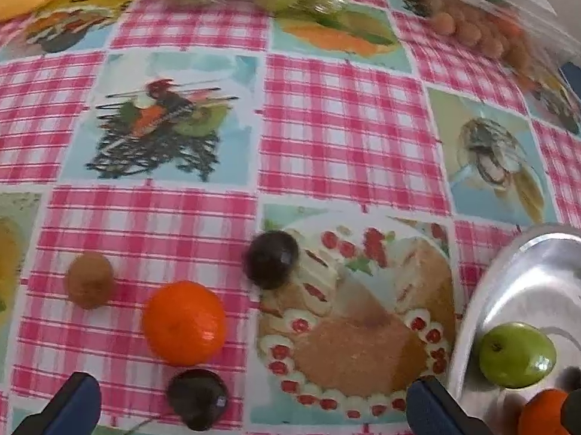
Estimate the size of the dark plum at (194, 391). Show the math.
Real size ≈ 2.7 cm
Edge pixels: (178, 372), (219, 421)
Size in pixels = √((219 − 178)² + (421 − 372)²) = 64 px
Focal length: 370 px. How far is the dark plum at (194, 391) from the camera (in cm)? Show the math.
Distance from the camera = focal length × real size / size in pixels = 370 × 2.7 / 64 = 15.6 cm
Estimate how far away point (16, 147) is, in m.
0.20
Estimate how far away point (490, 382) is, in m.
0.17
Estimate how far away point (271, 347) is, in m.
0.17
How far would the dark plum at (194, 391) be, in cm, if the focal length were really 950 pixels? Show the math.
Distance from the camera = focal length × real size / size in pixels = 950 × 2.7 / 64 = 40.1 cm
